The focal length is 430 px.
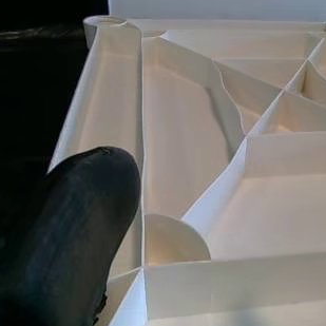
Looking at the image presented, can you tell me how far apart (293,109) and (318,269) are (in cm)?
18.6

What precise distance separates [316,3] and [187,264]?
25.75 inches

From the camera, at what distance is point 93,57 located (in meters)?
0.431

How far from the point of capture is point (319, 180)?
0.284 meters

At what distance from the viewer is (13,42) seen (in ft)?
1.863

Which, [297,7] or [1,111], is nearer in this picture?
[1,111]

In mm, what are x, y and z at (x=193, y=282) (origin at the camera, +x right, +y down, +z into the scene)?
(14, 50, 182)

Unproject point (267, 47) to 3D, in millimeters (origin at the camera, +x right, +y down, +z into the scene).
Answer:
(132, -145, 520)

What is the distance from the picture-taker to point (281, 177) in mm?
287

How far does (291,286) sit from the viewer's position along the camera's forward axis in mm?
189

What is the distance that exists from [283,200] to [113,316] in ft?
0.495

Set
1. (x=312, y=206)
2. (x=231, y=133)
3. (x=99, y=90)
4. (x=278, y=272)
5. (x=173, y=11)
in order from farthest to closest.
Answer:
(x=173, y=11) > (x=99, y=90) > (x=231, y=133) > (x=312, y=206) > (x=278, y=272)

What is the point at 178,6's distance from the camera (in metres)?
0.684

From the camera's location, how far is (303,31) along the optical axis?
0.553 m

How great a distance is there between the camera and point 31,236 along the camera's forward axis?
0.215 feet

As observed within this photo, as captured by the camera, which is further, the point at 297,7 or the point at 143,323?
the point at 297,7

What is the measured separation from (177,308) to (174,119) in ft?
0.633

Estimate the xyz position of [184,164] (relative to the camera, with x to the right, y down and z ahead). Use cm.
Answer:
(1.6, 0.1, 30.0)

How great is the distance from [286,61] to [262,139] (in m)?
0.226

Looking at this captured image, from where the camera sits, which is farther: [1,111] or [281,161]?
[1,111]

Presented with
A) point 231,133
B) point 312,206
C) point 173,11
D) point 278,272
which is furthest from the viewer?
point 173,11

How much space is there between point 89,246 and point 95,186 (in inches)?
0.47

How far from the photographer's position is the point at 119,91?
0.405m
